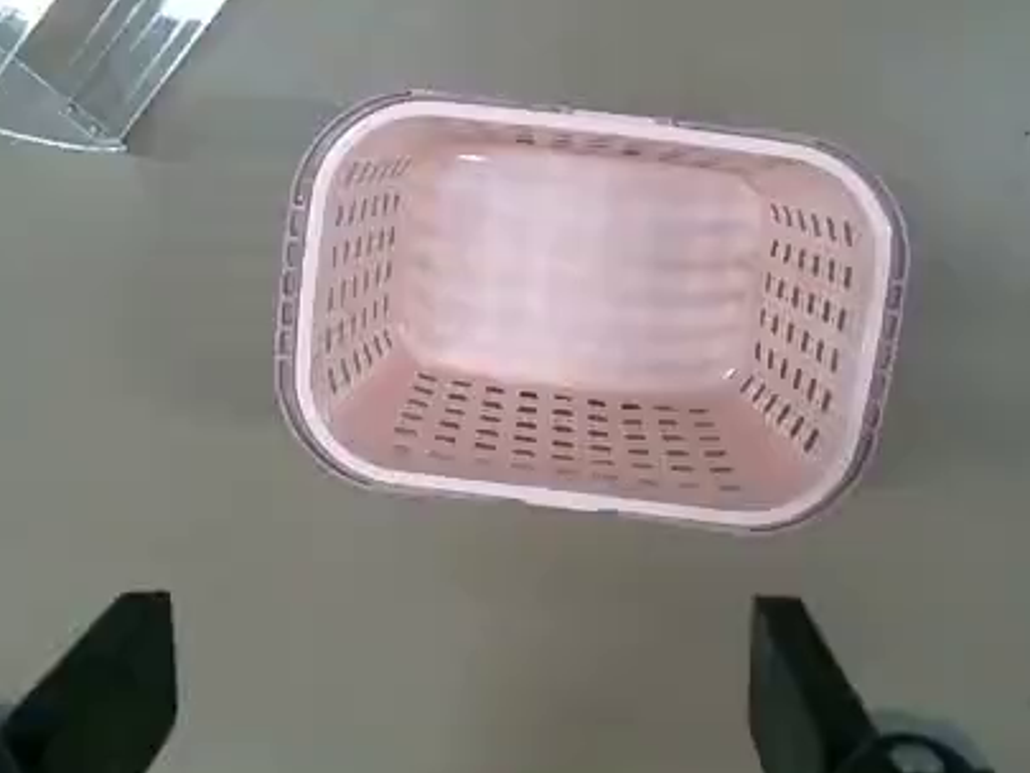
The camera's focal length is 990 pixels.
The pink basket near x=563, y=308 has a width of 20 cm.
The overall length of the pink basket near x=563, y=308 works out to 30 cm.
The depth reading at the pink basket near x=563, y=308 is 65 cm.
